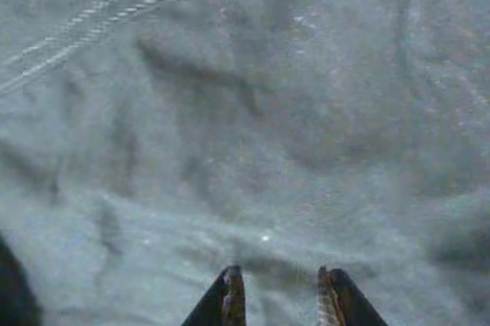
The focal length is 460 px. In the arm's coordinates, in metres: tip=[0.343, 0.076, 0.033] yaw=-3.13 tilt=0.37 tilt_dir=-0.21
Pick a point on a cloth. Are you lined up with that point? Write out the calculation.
Cloth: at (379, 70)
Going straight down, the gripper lands at: (350, 185)
Gap right in the image: about 0.005 m
Gap up in the image: about 0.036 m
Image right, in the arm's axes = (cos(yaw), sin(yaw)) = (cos(-3.13), sin(-3.13)) = (-1.000, -0.012)
Image up, in the arm's axes = (-sin(yaw), cos(yaw)) = (0.012, -1.000)
Move = gap right * image right + gap up * image up = 0.005 * (-1.000, -0.012) + 0.036 * (0.012, -1.000) = (-0.005, -0.036) m
New position = tip + move = (0.343, 0.076) + (-0.005, -0.036) = (0.338, 0.040) m
Distance to move = sqrt((-0.005)^2 + (-0.036)^2) = 0.036 m
Lined up (within 0.02 m)? 0.036 >= 0.02, so no
